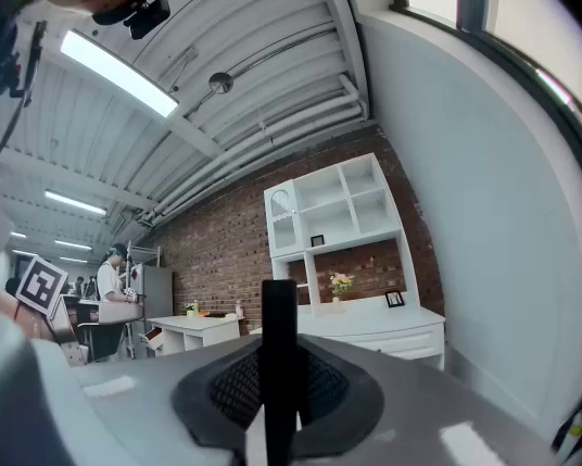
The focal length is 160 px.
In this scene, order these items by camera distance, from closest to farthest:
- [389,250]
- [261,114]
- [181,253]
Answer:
1. [389,250]
2. [261,114]
3. [181,253]

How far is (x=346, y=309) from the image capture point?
3.874 ft

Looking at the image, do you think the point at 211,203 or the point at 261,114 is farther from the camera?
the point at 211,203

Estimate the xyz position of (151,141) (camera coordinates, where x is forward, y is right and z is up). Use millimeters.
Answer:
(1616, -1803, 1266)

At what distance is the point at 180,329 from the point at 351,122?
8.786 ft

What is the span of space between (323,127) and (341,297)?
1.724m

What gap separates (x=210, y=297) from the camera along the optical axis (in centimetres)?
187.2

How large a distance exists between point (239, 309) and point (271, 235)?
2.931 ft

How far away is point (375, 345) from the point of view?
1.825 feet

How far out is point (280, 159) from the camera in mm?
1990

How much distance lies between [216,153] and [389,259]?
2322 millimetres

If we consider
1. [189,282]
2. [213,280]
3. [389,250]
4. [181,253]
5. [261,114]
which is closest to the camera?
[389,250]

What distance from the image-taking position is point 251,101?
1.549 m

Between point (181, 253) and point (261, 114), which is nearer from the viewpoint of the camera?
point (261, 114)

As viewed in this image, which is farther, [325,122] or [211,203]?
[211,203]

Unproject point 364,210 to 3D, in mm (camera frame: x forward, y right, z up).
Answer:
(1340, 621, 200)

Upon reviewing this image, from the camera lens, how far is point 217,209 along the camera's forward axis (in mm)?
2217

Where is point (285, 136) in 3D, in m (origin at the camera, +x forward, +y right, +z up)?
(1.651, -0.054, 1.042)

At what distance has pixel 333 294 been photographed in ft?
4.372

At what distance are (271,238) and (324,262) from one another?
51.6 cm

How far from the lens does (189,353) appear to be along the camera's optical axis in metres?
0.064

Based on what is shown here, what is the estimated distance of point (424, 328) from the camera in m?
0.518

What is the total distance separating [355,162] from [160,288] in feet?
9.785
